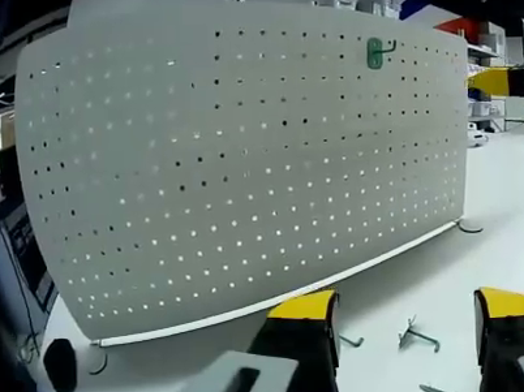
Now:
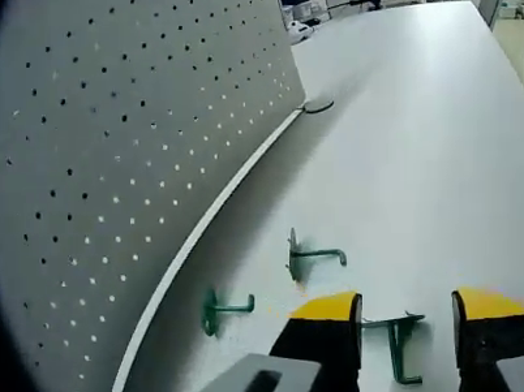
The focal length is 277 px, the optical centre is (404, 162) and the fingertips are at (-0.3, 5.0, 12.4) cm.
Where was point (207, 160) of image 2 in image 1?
[373, 234]
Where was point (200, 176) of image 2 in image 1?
[362, 242]
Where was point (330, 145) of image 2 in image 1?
[468, 262]
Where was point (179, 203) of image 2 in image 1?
[338, 252]
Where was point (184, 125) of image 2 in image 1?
[368, 204]
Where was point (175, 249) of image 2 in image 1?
[315, 279]
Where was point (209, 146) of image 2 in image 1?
[378, 225]
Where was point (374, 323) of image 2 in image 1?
[433, 391]
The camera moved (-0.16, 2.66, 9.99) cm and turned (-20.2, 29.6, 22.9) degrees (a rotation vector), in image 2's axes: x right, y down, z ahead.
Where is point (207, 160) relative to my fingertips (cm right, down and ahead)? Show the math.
Same point in image 1: (373, 234)
Lens distortion: too large to triangulate
Depth ≈ 25.7 cm
Right of the camera ≈ -22.4 cm
Down from the camera ≈ -0.2 cm
Offset = (right, down, depth) - fingertips = (-22.4, -0.2, 25.7) - (-0.3, 5.0, 12.4) = (-22.1, -5.2, 13.3) cm
Between the fingers? no
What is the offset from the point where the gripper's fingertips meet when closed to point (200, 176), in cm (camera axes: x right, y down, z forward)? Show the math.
Same point in image 1: (362, 242)
Lens distortion: too large to triangulate
Depth ≈ 24.4 cm
Right of the camera ≈ -22.6 cm
Down from the camera ≈ 1.5 cm
Offset = (right, down, depth) - fingertips = (-22.6, 1.5, 24.4) - (-0.3, 5.0, 12.4) = (-22.3, -3.5, 12.0) cm
Between the fingers? no
